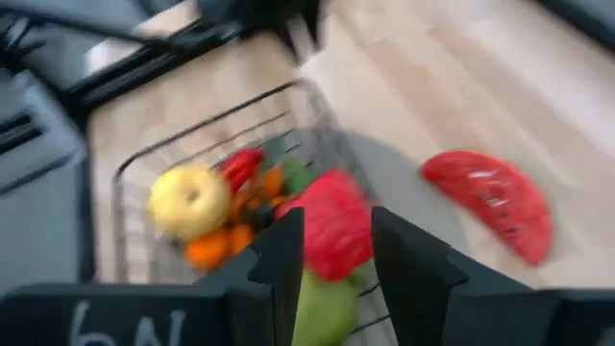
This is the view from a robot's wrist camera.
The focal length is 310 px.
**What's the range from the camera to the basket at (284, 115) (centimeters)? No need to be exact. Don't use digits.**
Forty-seven centimetres

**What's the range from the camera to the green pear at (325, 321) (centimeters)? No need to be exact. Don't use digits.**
Twenty-six centimetres

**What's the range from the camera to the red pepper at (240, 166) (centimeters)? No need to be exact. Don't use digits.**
Thirty-four centimetres

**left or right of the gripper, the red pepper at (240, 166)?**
Left

